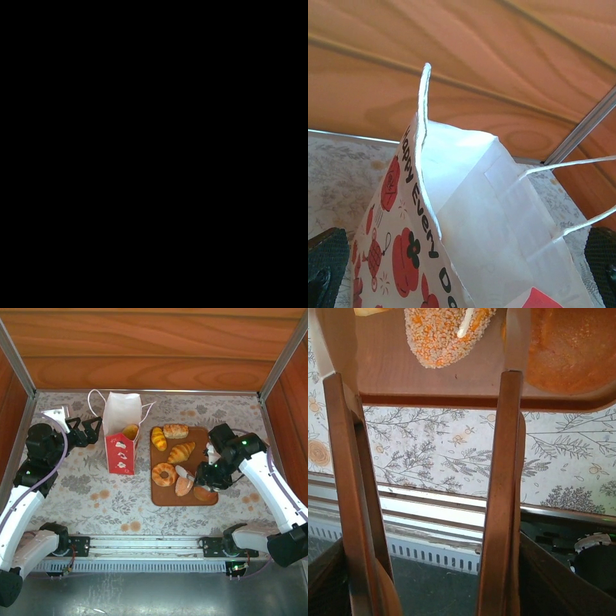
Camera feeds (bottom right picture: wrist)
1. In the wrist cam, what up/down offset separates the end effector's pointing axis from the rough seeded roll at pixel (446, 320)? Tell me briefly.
Looks like 7.1 centimeters up.
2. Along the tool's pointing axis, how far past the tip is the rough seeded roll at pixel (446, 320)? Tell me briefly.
Still 12.7 centimeters.
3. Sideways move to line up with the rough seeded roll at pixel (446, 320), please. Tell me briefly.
Probably 1.1 centimeters to the right.
